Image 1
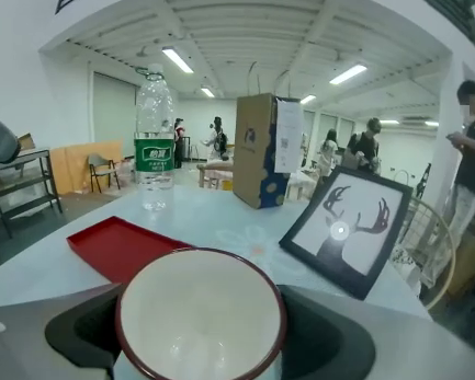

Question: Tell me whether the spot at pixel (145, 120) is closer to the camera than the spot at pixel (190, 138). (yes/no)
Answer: yes

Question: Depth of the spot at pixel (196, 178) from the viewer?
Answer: approximately 413 cm

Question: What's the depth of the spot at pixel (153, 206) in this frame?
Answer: approximately 34 cm

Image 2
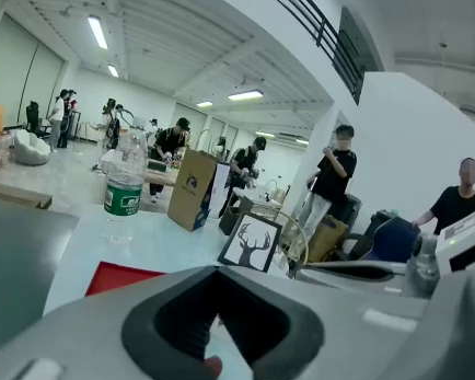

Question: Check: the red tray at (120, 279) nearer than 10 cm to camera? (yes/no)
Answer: no

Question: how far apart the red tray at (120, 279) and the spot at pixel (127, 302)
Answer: approximately 31 cm

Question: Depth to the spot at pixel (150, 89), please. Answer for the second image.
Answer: approximately 394 cm

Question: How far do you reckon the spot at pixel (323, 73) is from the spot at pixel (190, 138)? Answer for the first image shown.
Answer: approximately 406 cm

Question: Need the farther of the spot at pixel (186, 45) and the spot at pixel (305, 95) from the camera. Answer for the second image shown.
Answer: the spot at pixel (305, 95)

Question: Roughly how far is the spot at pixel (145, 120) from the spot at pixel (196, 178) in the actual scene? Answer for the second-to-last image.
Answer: approximately 393 cm

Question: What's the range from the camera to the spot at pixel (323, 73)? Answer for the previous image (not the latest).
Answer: approximately 310 cm

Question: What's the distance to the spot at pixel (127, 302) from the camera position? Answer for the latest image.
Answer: approximately 5 cm

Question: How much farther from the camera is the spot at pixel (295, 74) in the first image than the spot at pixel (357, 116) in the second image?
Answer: 58 cm

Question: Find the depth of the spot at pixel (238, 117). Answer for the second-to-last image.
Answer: approximately 43 cm

